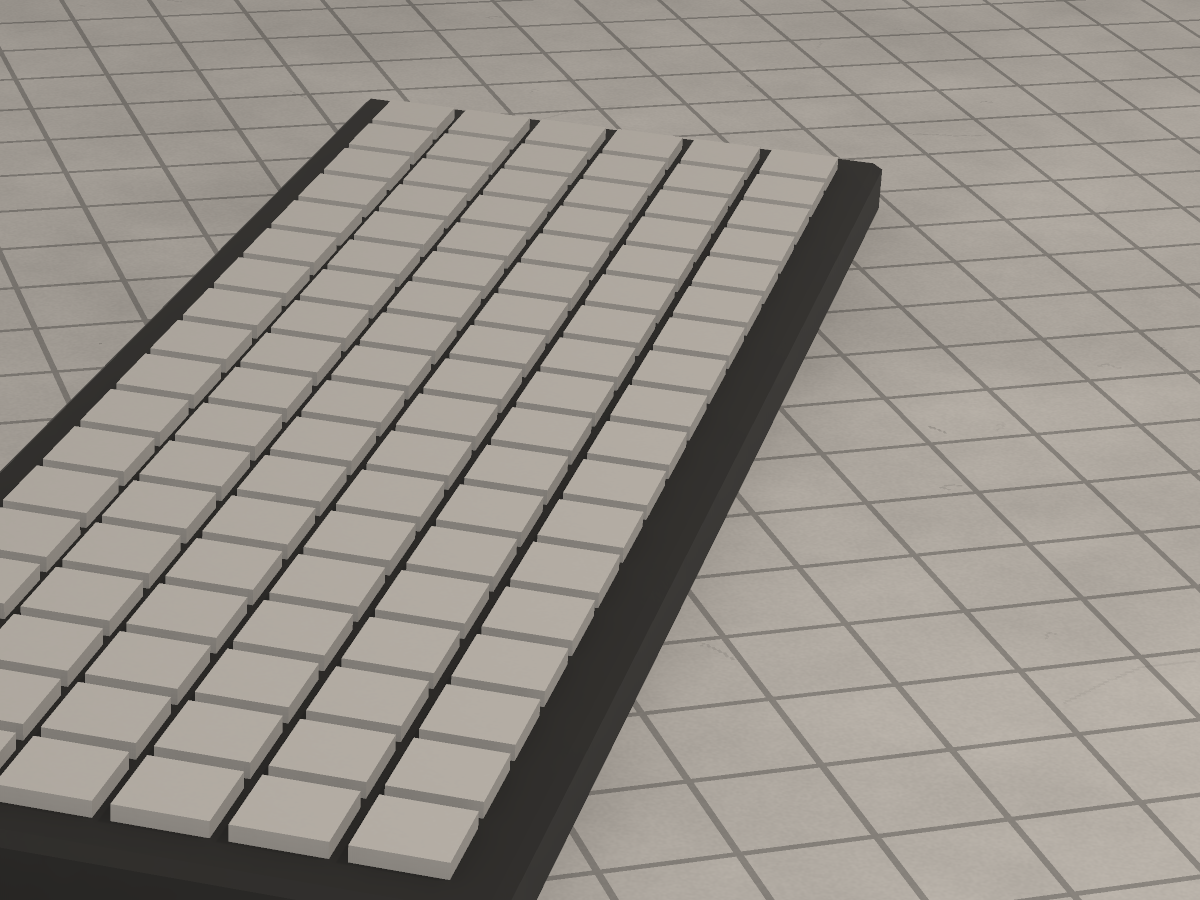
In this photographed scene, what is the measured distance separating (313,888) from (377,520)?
12.1 centimetres

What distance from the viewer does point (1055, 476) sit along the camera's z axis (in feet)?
2.272

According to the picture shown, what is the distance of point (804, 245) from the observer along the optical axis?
0.766 meters

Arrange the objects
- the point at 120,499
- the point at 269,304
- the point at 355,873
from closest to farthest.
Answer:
the point at 355,873 < the point at 120,499 < the point at 269,304

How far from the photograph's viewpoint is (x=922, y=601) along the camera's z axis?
0.637 metres

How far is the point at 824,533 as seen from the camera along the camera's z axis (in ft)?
2.172

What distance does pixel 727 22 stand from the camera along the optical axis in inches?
38.01

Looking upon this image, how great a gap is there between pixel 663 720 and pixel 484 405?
10.1 cm

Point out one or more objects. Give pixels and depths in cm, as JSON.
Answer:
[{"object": "keyboard", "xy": [397, 509], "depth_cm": 62.2}]

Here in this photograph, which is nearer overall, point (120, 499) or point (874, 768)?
point (874, 768)

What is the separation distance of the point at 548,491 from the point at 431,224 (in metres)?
0.139

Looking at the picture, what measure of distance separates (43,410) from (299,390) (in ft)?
0.199

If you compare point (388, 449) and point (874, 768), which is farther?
point (388, 449)

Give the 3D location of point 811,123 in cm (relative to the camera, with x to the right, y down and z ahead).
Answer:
(5.5, -8.5, 88.8)

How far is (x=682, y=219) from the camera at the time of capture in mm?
770

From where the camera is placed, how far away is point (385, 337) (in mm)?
696

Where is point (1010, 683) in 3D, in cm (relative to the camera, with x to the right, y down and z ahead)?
(7.3, 4.2, 60.9)

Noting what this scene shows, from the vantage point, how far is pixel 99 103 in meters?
0.872
